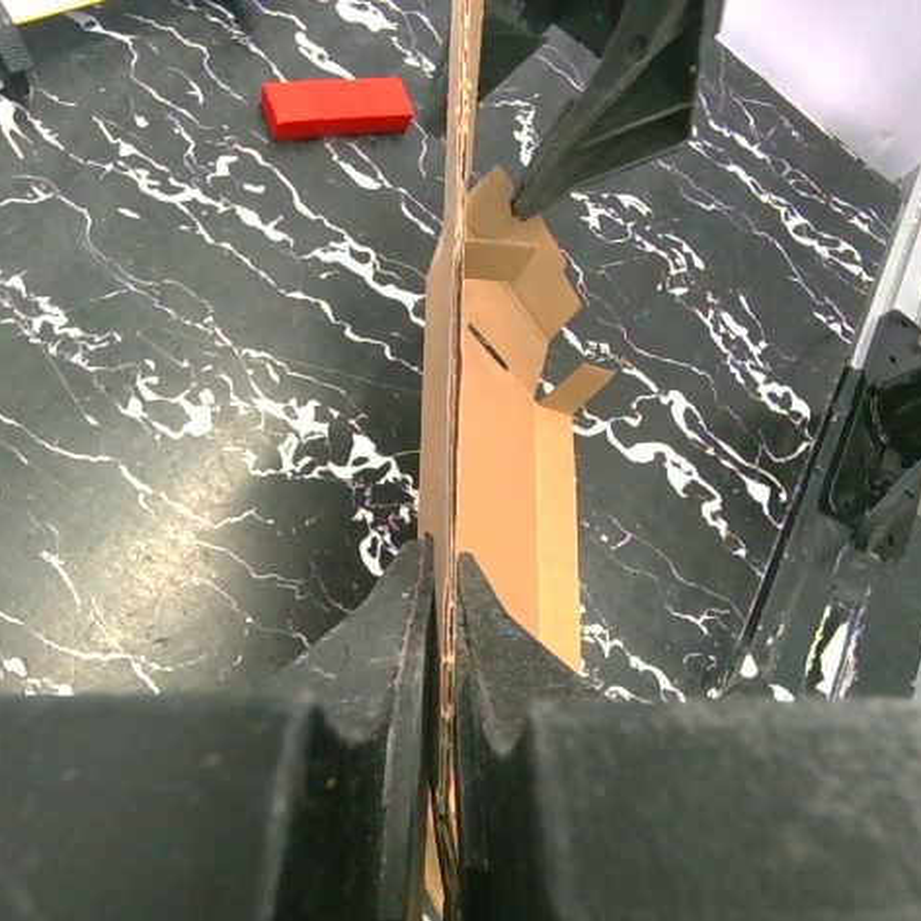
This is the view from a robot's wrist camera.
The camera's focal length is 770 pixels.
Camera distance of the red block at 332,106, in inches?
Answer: The red block at 332,106 sits 17.4 inches from the camera.
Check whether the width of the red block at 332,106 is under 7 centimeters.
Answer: yes
